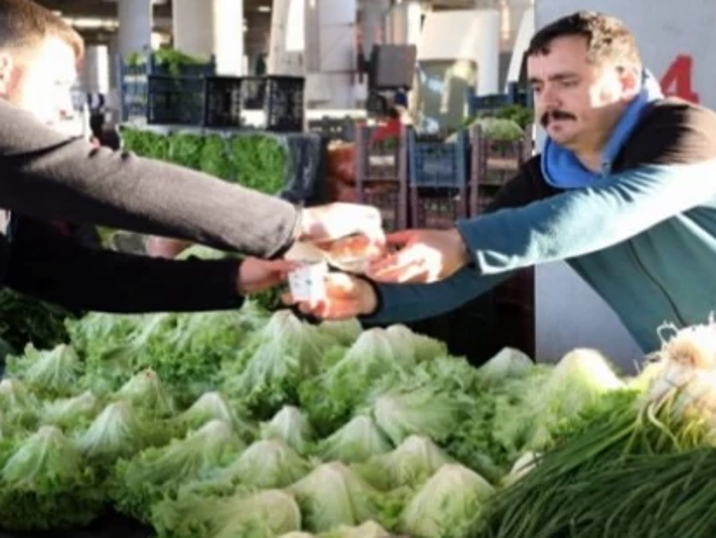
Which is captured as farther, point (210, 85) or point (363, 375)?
point (210, 85)

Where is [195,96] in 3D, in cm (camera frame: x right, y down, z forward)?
(-104, -110, 907)

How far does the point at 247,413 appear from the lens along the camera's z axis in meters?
3.56

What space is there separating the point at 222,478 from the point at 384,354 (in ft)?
2.43

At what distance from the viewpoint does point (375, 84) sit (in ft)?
72.6

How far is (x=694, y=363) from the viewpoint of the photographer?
2129 mm

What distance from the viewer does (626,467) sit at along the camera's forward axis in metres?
2.02

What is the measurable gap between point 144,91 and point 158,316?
6465 millimetres

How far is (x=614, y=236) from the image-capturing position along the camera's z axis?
8.59ft

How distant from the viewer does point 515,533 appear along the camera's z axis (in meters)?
2.11

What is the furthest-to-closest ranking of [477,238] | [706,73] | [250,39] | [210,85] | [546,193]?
[250,39] > [210,85] > [706,73] > [546,193] > [477,238]

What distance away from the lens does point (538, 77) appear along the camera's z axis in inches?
112

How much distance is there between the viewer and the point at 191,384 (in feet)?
13.2

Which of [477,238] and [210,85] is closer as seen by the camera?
[477,238]

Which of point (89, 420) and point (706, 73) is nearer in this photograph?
point (89, 420)

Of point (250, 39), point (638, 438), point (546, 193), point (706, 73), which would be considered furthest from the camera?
point (250, 39)

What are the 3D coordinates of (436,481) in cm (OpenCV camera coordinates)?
(14, 39, 263)

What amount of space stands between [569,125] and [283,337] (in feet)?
4.00

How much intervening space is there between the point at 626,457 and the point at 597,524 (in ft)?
0.38

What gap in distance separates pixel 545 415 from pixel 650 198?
1.85 feet

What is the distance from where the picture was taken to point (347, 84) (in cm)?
2209

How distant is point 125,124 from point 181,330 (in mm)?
5636

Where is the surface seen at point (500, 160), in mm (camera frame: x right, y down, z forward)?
(617, -472, 6247)
